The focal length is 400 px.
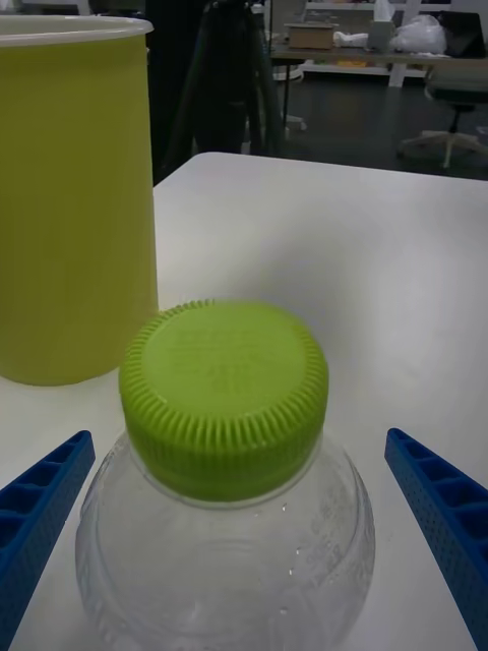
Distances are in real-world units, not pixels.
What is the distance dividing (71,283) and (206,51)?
106.7cm

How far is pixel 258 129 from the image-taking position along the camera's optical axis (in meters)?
1.432

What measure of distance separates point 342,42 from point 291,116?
4.839 feet

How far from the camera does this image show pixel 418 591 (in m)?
0.211

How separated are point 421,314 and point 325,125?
4.012 m

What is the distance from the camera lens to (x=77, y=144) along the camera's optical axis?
215 mm

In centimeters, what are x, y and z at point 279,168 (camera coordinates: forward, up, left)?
(71.2, 28.5, -6.6)

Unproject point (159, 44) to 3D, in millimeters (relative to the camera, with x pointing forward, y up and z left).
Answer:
(1140, 816, 240)

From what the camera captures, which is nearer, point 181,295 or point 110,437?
point 110,437

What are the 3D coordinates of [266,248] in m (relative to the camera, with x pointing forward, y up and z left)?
(0.490, 0.097, -0.030)

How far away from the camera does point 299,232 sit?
0.523 metres

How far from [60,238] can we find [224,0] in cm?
113.4

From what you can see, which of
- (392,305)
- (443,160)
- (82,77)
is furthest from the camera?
(443,160)

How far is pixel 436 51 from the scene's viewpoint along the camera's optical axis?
2243 millimetres

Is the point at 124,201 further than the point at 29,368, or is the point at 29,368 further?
the point at 29,368

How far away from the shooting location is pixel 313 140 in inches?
135.20

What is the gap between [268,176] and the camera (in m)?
0.682

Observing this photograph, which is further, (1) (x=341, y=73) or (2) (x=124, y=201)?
(1) (x=341, y=73)

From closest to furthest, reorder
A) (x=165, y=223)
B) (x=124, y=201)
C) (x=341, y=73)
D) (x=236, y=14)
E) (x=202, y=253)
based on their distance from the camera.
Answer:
(x=124, y=201), (x=202, y=253), (x=165, y=223), (x=236, y=14), (x=341, y=73)

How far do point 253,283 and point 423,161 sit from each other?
10.287 ft

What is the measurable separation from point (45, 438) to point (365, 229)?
445 mm

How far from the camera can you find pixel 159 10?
42.97 inches

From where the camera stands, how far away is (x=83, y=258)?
0.258 m
